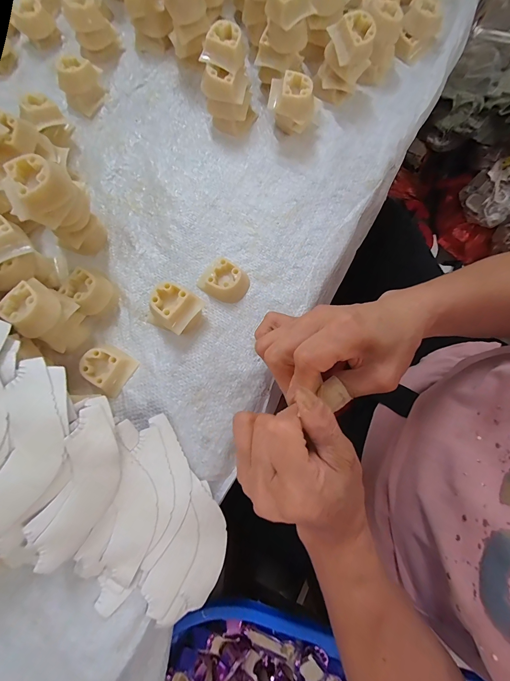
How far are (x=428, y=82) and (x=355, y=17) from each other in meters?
0.128

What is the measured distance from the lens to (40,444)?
0.194 meters

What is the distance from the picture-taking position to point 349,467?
0.577 feet

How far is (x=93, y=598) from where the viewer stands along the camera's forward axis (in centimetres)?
23.3

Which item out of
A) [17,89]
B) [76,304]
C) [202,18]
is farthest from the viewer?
[17,89]

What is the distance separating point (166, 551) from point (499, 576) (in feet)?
0.739

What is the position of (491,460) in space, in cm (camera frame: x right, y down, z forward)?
(17.3, 8.8, 21.6)

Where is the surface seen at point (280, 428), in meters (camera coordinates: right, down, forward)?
(0.014, 0.047, 0.158)

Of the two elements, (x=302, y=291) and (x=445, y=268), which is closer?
(x=302, y=291)

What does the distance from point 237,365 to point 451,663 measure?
0.262 m

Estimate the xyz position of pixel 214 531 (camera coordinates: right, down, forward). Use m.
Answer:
(-0.034, 0.160, 0.247)

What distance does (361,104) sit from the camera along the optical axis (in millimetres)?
336

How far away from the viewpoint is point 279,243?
302 millimetres

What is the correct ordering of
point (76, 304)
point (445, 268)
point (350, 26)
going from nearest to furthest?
1. point (76, 304)
2. point (350, 26)
3. point (445, 268)

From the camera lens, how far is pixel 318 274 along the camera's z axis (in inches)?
11.53

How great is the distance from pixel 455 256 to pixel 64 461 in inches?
50.42

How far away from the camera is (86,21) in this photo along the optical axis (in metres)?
0.327

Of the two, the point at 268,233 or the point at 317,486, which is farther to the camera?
the point at 268,233

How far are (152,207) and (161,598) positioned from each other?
1.165 feet

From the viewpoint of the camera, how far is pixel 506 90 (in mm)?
810

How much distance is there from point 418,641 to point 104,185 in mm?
474

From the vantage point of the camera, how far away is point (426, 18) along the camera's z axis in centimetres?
32.8

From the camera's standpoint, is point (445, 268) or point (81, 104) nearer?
point (81, 104)
